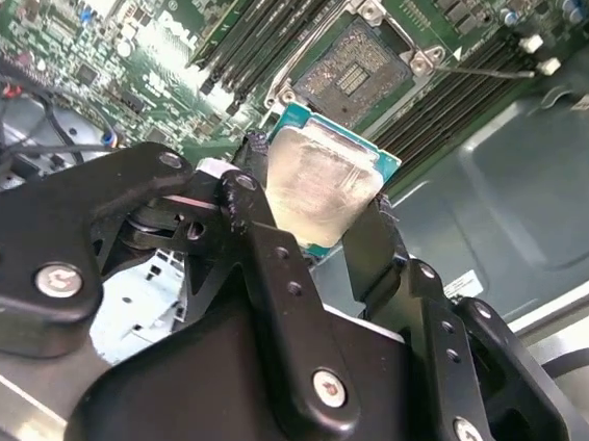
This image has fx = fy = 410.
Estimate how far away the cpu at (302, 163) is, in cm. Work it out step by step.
Actual size ~ 4.3 cm
Opposite edges: (269, 136), (361, 211)
Size in the image = sqrt((361 - 269)**2 + (211 - 136)**2) = 119 px
Depth = focal length * actual size / size in the image = 410 * 4.3 / 119 = 14.8 cm
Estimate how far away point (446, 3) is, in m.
0.23
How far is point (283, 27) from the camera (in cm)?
24.7
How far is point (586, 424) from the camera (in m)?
0.09
